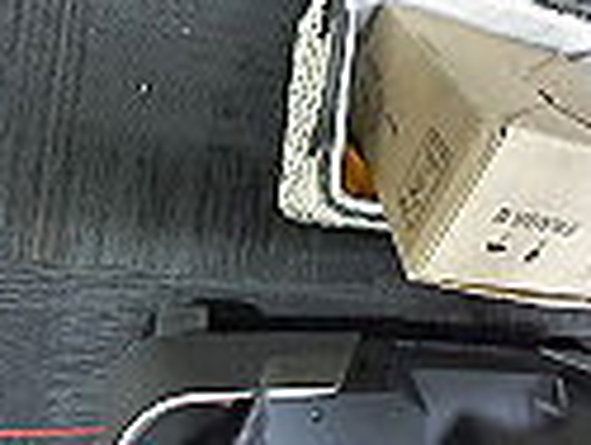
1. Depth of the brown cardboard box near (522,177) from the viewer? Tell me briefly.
About 11.4 in from the camera.
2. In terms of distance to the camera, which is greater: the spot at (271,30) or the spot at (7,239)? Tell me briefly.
The spot at (271,30) is further.
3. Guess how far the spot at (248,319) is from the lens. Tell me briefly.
That's 22.0 in.
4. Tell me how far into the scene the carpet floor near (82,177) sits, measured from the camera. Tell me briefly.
The carpet floor near (82,177) sits about 20.4 in away.
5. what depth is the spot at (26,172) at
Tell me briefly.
Close to 19.8 in.
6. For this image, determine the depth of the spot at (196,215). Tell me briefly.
Roughly 21.6 in.
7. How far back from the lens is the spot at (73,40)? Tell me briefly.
Maybe 20.6 in.
